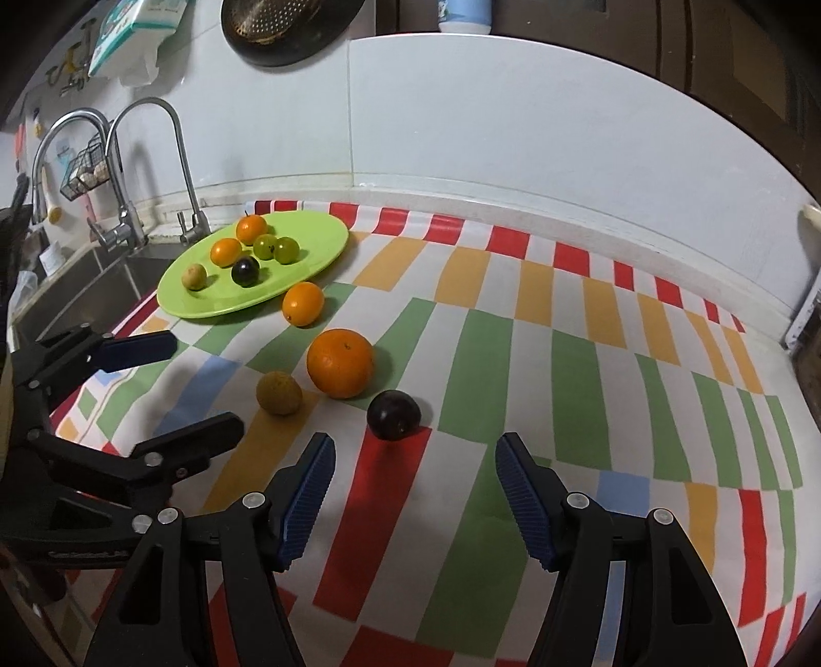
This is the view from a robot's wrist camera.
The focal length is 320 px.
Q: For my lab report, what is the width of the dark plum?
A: 28 mm
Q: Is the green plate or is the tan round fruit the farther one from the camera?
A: the green plate
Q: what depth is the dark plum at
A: 155 mm
